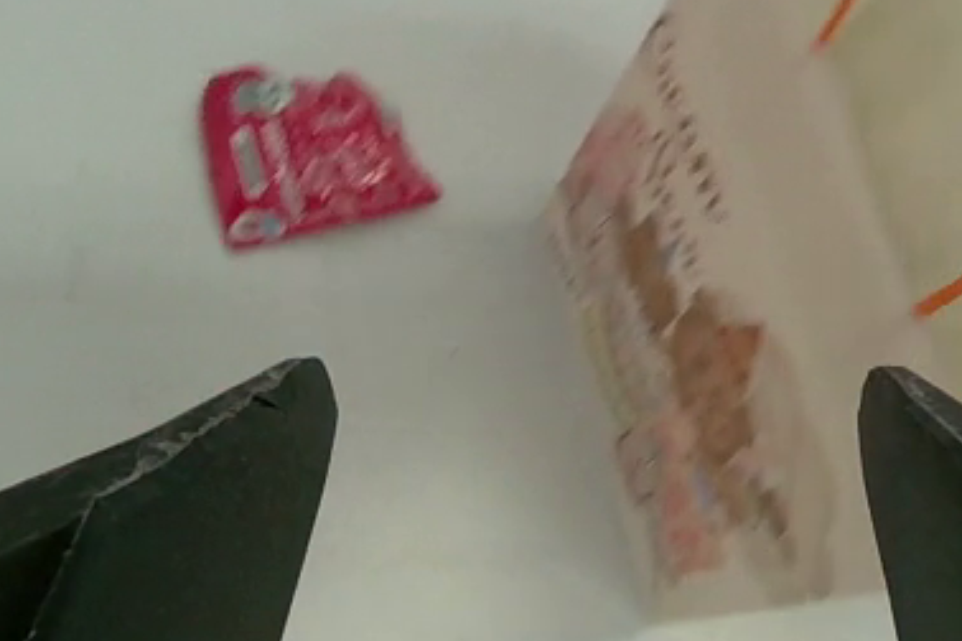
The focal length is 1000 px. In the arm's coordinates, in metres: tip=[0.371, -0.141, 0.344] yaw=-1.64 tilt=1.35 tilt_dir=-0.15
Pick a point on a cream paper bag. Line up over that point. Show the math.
Cream paper bag: pixel (762, 202)
Where the gripper would land: (361, 624)
Offset right in the picture ≈ 0.084 m
Offset up in the picture ≈ 0.102 m
Picture right, in the arm's axes = (cos(yaw), sin(yaw)) = (cos(-1.64), sin(-1.64)) = (-0.069, -0.998)
Picture up, in the arm's axes = (-sin(yaw), cos(yaw)) = (0.998, -0.069)
Move = offset right * picture right + offset up * picture up = 0.084 * (-0.069, -0.998) + 0.102 * (0.998, -0.069) = (0.096, -0.091) m
Goal = tip + move = (0.371, -0.141) + (0.096, -0.091) = (0.467, -0.232) m
Distance to move = sqrt(0.096^2 + (-0.091)^2) = 0.132 m
Already lined up (within 0.02 m)? 0.132 >= 0.02, so no
